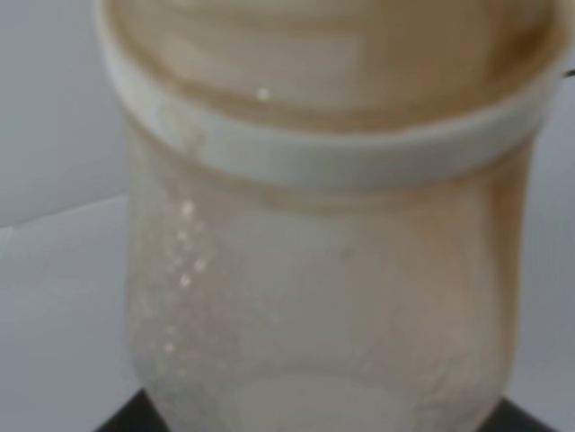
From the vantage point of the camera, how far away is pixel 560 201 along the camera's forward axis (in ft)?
0.96

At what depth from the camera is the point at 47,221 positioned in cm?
33.2

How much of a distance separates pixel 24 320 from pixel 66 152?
9.9 cm

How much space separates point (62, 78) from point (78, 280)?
11.1cm

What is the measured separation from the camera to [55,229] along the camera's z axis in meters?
0.33

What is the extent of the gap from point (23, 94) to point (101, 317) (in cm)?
12.8

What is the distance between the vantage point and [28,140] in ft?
1.04

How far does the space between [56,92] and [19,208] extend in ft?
0.26

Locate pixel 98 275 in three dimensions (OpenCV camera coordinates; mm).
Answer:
(-105, 35, 308)

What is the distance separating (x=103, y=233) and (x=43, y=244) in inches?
1.42

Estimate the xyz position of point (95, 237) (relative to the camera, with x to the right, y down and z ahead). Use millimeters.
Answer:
(-111, 14, 321)

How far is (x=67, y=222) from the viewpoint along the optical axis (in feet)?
1.08

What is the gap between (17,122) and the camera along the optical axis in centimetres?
30.8

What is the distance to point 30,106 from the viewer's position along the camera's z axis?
0.30 m

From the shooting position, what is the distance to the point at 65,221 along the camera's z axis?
330 millimetres

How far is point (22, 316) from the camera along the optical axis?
29.8 cm

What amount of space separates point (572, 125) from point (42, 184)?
0.31m

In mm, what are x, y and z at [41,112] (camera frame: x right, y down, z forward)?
(-137, -56, 308)
